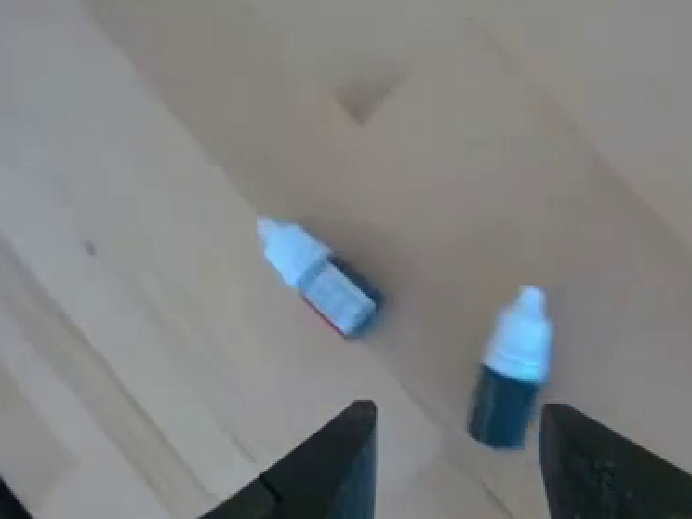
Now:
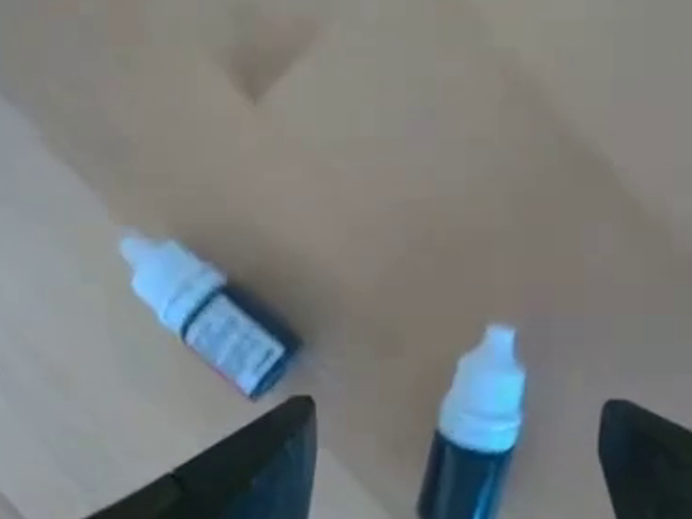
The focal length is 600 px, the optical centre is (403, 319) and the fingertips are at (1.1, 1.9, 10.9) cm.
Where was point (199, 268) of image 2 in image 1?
[314, 244]
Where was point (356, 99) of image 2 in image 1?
[433, 126]
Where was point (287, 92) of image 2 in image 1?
[383, 121]
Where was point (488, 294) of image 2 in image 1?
[524, 265]
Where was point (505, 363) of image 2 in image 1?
[534, 316]
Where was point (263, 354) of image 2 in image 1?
[359, 307]
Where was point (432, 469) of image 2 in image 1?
[478, 394]
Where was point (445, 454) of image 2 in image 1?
[488, 382]
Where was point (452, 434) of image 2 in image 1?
[494, 367]
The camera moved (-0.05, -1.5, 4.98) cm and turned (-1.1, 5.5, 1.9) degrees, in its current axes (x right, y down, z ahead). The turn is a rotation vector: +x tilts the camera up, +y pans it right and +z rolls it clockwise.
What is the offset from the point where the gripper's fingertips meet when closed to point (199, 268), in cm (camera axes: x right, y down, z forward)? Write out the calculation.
Same point in image 1: (314, 244)
Lens distortion: small
With the camera's turn undone = (314, 244) rotated by (1.1, -5.5, -1.9) degrees = (251, 235)
Disparity in x = 251 − 199 = 52 px
Pixels from centre = 251 − 403 = -152 px
Depth = (focal length × move right − pixels from centre × move ahead) / disparity = (600 × (-0.05) − (-152) × 4.98) / 52 = (-30 − (-756.96)) / 52 = 726.96 / 52 = 14.0 cm
Right of the camera = (x − centre x) × depth / focal length = (199 − 403) × 14.0 / 600 = -4.8 cm
Down from the camera = (y − centre y) × depth / focal length = (268 − 319) × 14.0 / 600 = -1.2 cm
Offset = (right, down, depth) − fingertips = (-4.8, -1.2, 14.0) − (1.1, 1.9, 10.9) = (-5.9, -3.1, 3.1) cm
If I closed now, would that point be between the fingertips? no
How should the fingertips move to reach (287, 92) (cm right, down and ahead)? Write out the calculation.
Same point in image 1: (383, 121)
Lens distortion: small
With the camera's turn undone = (383, 121) rotated by (1.1, -5.5, -1.9) degrees = (318, 108)
Disparity in x = 318 − 287 = 31 px
Pixels from centre = 318 − 403 = -85 px
Depth = (focal length × move right − pixels from centre × move ahead) / disparity = (600 × (-0.05) − (-85) × 4.98) / 31 = (-30 − (-423.3)) / 31 = 393.3 / 31 = 12.7 cm
Right of the camera = (x − centre x) × depth / focal length = (287 − 403) × 12.7 / 600 = -2.5 cm
Down from the camera = (y − centre y) × depth / focal length = (92 − 319) × 12.7 / 600 = -4.8 cm
Offset = (right, down, depth) − fingertips = (-2.5, -4.8, 12.7) − (1.1, 1.9, 10.9) = (-3.6, -6.7, 1.8) cm
If I closed now, would that point be between the fingertips? no
